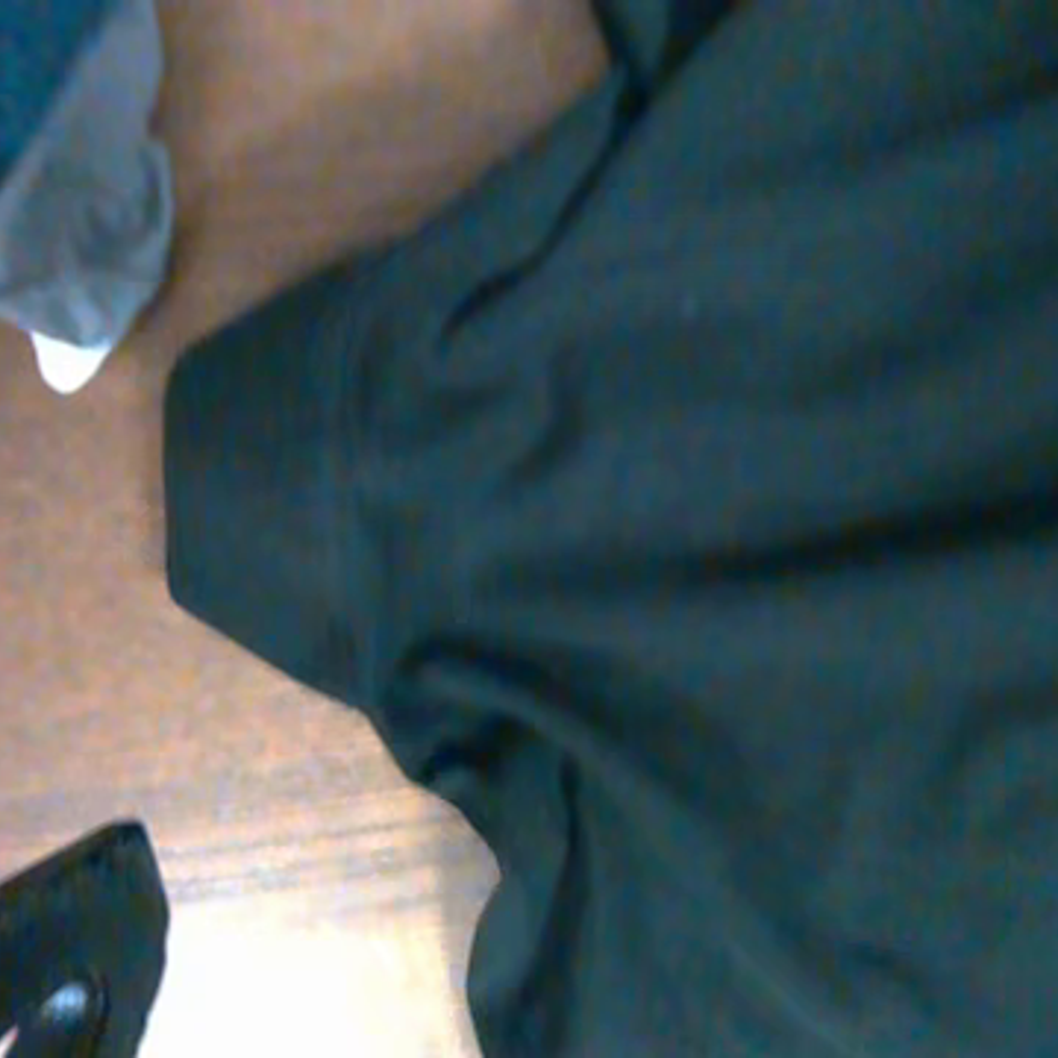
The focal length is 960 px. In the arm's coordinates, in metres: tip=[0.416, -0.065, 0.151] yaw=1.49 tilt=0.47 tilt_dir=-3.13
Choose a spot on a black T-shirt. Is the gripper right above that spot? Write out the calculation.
Black T-shirt: at (894, 489)
Going straight down, the gripper lands at: (657, 662)
Gap right in the image ≈ 0.062 m
Gap up in the image ≈ 0.047 m
Image right, in the arm's axes = (cos(yaw), sin(yaw)) = (cos(1.49), sin(1.49)) = (0.081, 0.997)
Image up, in the arm's axes = (-sin(yaw), cos(yaw)) = (-0.997, 0.081)
Move = gap right × image right + gap up × image up = 0.062 × (0.081, 0.997) + 0.047 × (-0.997, 0.081) = (-0.042, 0.066) m
Target = tip + move = (0.416, -0.065) + (-0.042, 0.066) = (0.374, 0.001) m
Distance to move = √((-0.042)² + 0.066²) = 0.078 m
Lined up (within 0.02 m)? 0.078 ≥ 0.02, so no
